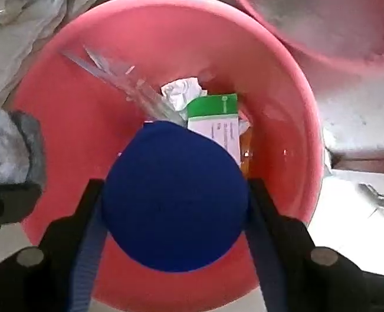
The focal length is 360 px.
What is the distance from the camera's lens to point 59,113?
0.232m

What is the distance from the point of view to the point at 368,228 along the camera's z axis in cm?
41.4

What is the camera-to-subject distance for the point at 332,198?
0.418 meters

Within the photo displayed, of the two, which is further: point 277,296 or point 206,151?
point 206,151

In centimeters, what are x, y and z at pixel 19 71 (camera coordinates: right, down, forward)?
(-18.4, -8.4, 34.1)

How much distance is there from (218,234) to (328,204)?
0.350 meters

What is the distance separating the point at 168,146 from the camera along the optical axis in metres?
0.115

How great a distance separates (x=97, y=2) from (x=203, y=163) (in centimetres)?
31.5

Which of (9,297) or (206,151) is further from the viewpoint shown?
(206,151)

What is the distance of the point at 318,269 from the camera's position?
0.252 ft

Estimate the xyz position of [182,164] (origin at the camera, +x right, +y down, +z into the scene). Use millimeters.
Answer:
(-3, 3, 113)

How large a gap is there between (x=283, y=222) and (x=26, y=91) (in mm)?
169

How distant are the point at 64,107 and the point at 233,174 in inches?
6.35

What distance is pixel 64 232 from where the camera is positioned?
3.56 inches

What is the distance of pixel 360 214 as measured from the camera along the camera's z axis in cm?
41.5

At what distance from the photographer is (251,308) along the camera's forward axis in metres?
0.430
